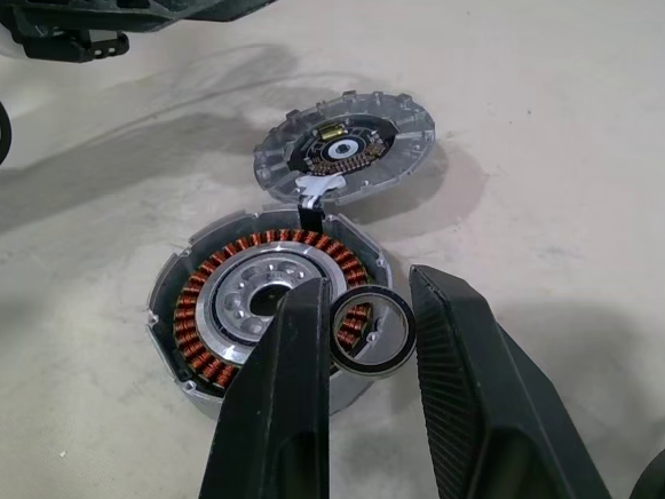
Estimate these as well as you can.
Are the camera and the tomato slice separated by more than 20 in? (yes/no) I don't see the tomato slice anywhere in the frame.
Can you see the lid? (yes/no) yes
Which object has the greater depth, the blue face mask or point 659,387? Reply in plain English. I can't find the blue face mask in this picture.
